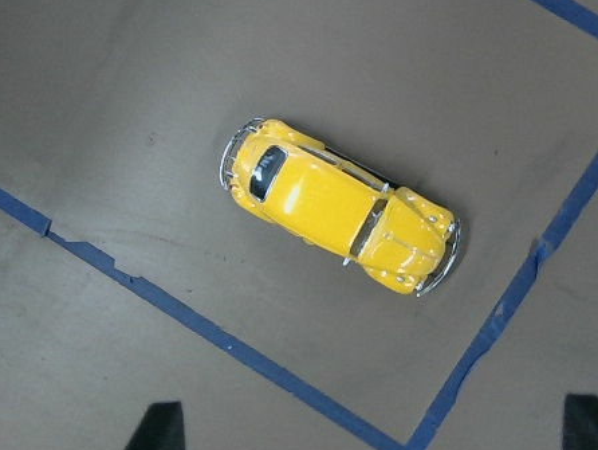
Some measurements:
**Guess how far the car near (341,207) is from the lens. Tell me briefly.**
Close to 28.9 centimeters.

